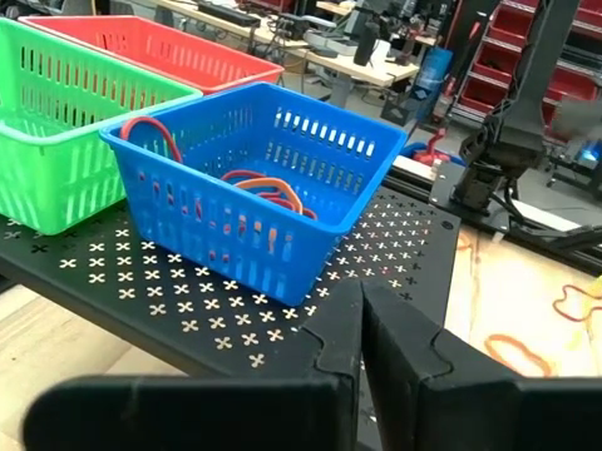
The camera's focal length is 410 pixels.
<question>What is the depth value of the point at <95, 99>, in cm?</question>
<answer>26.6 centimeters</answer>
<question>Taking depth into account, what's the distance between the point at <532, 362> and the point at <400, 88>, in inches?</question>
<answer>85.4 inches</answer>
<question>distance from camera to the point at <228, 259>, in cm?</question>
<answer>18.8 centimeters</answer>
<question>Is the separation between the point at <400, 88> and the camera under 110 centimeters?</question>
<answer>nope</answer>
